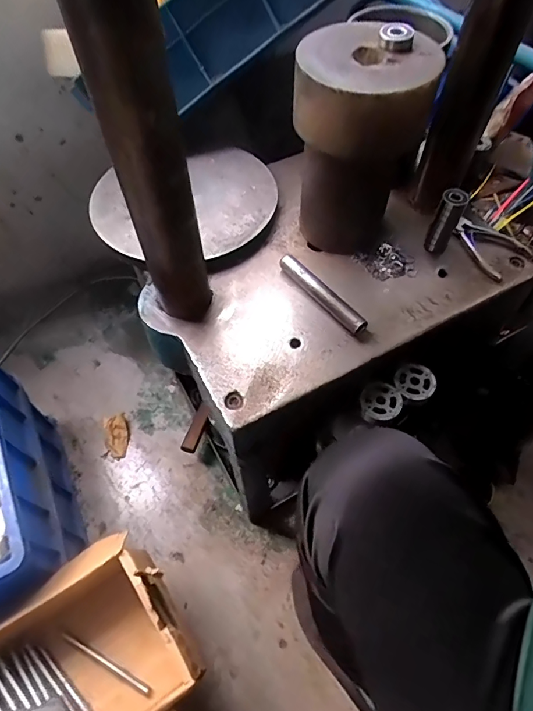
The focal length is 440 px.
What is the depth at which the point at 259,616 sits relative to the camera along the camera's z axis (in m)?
0.76

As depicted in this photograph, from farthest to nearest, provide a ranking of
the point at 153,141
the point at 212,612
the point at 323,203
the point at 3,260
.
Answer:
the point at 3,260, the point at 212,612, the point at 323,203, the point at 153,141

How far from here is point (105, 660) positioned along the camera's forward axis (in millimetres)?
628

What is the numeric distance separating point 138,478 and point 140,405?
16.3 centimetres

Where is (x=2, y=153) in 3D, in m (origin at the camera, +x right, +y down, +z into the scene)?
(-0.517, -0.396, 0.866)

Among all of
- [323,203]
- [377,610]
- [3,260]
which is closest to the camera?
[377,610]

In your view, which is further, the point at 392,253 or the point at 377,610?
the point at 392,253

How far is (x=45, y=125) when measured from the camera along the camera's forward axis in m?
0.87

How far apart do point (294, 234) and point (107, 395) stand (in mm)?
591

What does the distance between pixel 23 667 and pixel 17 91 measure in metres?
0.94

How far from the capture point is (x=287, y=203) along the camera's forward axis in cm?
63.5

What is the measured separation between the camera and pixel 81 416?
949 mm

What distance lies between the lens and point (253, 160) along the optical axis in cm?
67.1

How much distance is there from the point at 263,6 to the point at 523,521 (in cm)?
94.3

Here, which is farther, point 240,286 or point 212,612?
point 212,612

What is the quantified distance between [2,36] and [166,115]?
2.057 feet

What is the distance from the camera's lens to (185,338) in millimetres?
529

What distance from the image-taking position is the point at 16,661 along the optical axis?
24.10 inches

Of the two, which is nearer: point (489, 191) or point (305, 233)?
point (305, 233)

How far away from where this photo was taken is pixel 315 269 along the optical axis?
56.1cm

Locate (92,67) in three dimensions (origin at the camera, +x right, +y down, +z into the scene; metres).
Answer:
(-0.124, -0.205, 0.315)

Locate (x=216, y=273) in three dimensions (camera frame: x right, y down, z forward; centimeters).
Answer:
(-6.6, -10.8, 57.8)

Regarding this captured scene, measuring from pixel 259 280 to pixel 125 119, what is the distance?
26.5 centimetres
